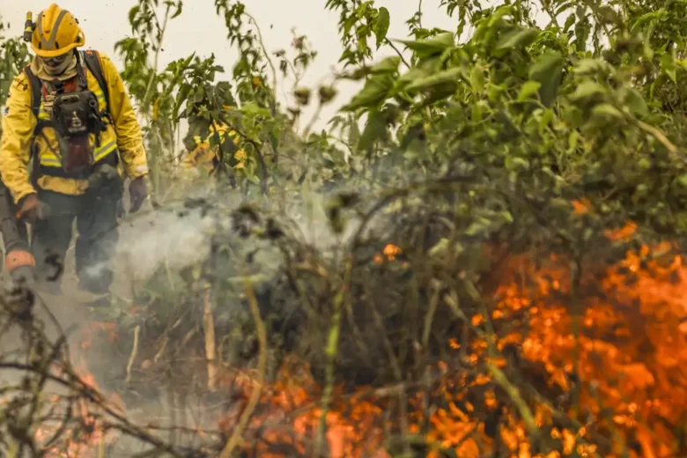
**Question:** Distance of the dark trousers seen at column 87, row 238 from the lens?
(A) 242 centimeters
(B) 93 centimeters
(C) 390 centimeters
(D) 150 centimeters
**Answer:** (C) 390 centimeters

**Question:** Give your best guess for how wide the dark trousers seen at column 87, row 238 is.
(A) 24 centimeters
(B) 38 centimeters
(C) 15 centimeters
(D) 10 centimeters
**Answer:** (B) 38 centimeters

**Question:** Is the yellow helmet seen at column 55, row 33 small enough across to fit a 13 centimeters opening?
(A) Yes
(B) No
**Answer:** (B) No

